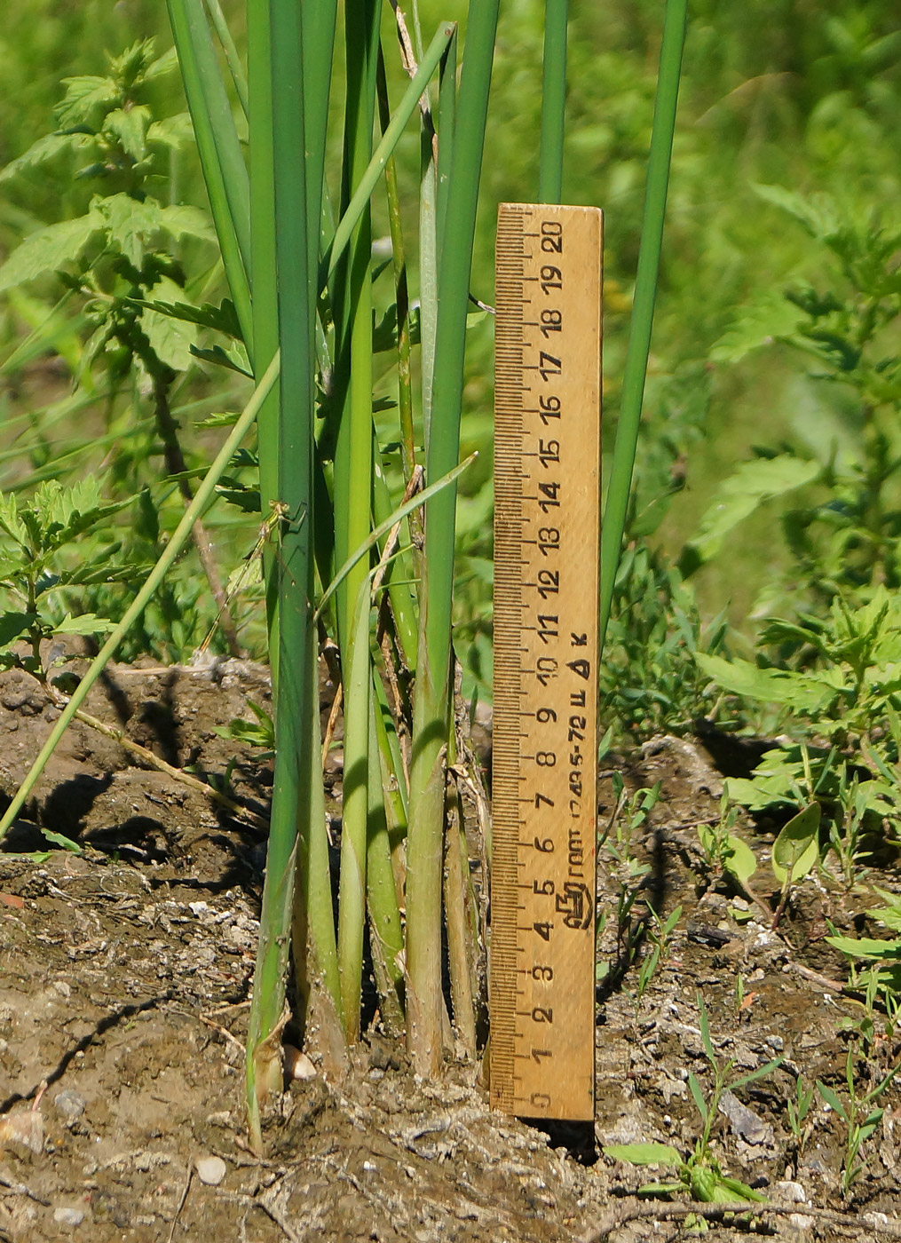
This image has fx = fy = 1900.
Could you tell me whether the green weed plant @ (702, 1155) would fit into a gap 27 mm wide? no
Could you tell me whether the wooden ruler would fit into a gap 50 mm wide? yes
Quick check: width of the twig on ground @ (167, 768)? 3 mm
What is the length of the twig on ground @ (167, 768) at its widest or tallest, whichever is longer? 62 mm
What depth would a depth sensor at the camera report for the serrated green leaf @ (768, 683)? 557 mm
